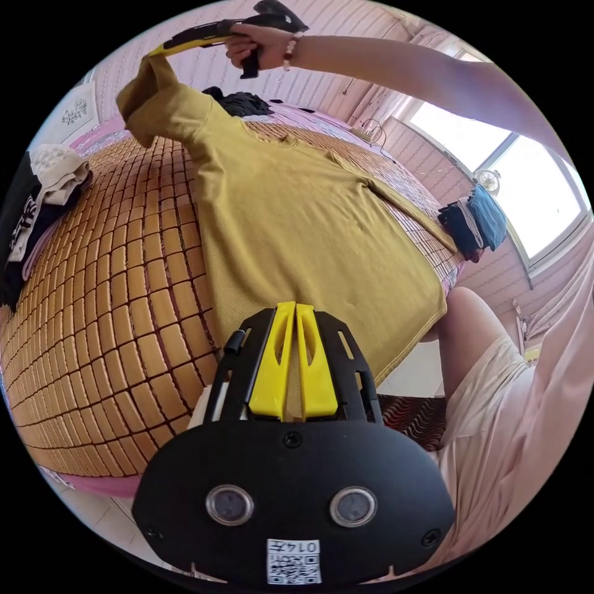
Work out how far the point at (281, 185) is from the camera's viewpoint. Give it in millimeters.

Roughly 284 millimeters from the viewpoint.

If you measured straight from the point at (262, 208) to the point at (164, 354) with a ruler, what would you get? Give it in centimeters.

approx 23.4 centimeters

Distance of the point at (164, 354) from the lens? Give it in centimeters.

Approximately 13.6 centimeters.

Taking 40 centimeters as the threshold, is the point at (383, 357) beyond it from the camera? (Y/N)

N

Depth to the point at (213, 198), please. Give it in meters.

0.211 meters.

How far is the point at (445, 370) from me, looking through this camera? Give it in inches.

It's roughly 13.4 inches from the lens.

